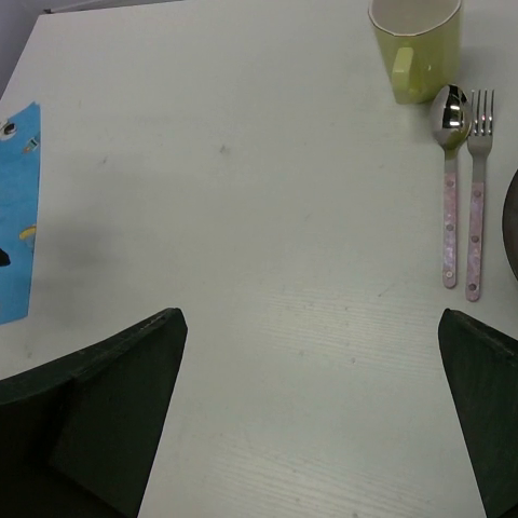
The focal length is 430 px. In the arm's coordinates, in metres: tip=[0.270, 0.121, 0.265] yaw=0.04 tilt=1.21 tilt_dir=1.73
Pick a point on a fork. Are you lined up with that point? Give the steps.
Fork: at (479, 142)
Going straight down, the gripper lands at: (401, 371)
Gap right in the picture ≈ 0.094 m
Gap up in the picture ≈ 0.219 m
Picture right, in the arm's axes = (cos(yaw), sin(yaw)) = (cos(0.04), sin(0.04)) = (0.999, 0.040)
Picture up, in the arm's axes = (-sin(yaw), cos(yaw)) = (-0.040, 0.999)
Move = gap right * picture right + gap up * picture up = 0.094 * (0.999, 0.040) + 0.219 * (-0.040, 0.999) = (0.085, 0.223) m
Goal = tip + move = (0.270, 0.121) + (0.085, 0.223) = (0.355, 0.344) m
Length of the move = sqrt(0.085^2 + 0.223^2) = 0.239 m
Lined up (within 0.02 m)? 0.239 >= 0.02, so no
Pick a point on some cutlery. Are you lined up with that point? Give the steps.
Cutlery: at (450, 110)
Going straight down, the gripper lands at: (401, 371)
Gap right in the picture ≈ 0.069 m
Gap up in the picture ≈ 0.251 m
Picture right, in the arm's axes = (cos(yaw), sin(yaw)) = (cos(0.04), sin(0.04)) = (0.999, 0.040)
Picture up, in the arm's axes = (-sin(yaw), cos(yaw)) = (-0.040, 0.999)
Move = gap right * picture right + gap up * picture up = 0.069 * (0.999, 0.040) + 0.251 * (-0.040, 0.999) = (0.059, 0.254) m
Goal = tip + move = (0.270, 0.121) + (0.059, 0.254) = (0.329, 0.375) m
Length of the move = sqrt(0.059^2 + 0.254^2) = 0.261 m
Lined up (within 0.02 m)? 0.261 >= 0.02, so no
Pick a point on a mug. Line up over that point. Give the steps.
Mug: at (417, 31)
Going straight down, the gripper lands at: (401, 371)
Gap right in the picture ≈ 0.046 m
Gap up in the picture ≈ 0.278 m
Picture right, in the arm's axes = (cos(yaw), sin(yaw)) = (cos(0.04), sin(0.04)) = (0.999, 0.040)
Picture up, in the arm's axes = (-sin(yaw), cos(yaw)) = (-0.040, 0.999)
Move = gap right * picture right + gap up * picture up = 0.046 * (0.999, 0.040) + 0.278 * (-0.040, 0.999) = (0.035, 0.280) m
Goal = tip + move = (0.270, 0.121) + (0.035, 0.280) = (0.305, 0.401) m
Length of the move = sqrt(0.035^2 + 0.280^2) = 0.282 m
Lined up already (within 0.02 m)? 0.282 >= 0.02, so no
